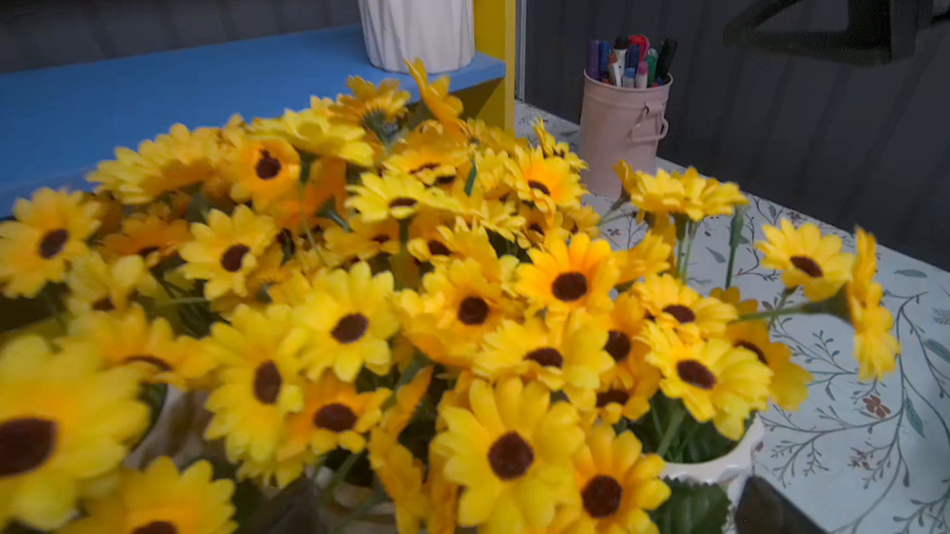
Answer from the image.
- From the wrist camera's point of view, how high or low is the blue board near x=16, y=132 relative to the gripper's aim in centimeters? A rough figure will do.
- 4 cm up
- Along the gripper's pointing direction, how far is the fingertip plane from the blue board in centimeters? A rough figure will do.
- 18 cm
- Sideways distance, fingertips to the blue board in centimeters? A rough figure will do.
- 28 cm left
